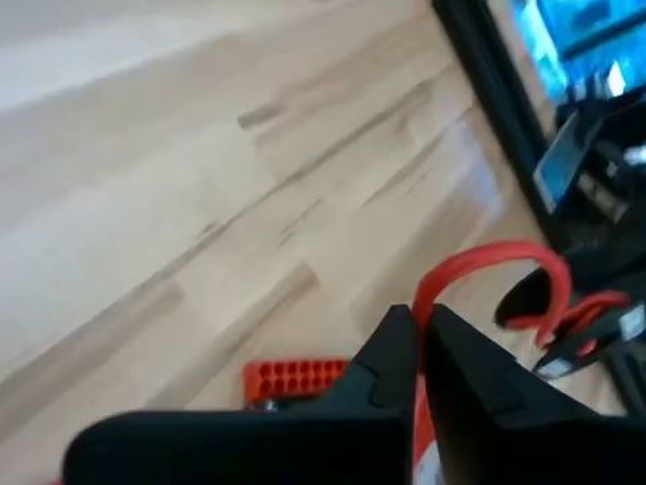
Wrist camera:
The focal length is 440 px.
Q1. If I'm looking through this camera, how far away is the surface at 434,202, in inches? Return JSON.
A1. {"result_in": 14.0}

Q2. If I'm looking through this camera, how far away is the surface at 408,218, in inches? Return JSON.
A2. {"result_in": 13.1}

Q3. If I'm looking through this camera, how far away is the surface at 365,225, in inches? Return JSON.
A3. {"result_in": 11.9}

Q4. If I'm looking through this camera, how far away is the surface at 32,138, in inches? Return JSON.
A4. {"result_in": 7.6}

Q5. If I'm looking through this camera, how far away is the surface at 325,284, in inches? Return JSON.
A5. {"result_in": 10.7}

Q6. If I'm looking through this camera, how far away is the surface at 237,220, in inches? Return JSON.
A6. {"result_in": 9.6}

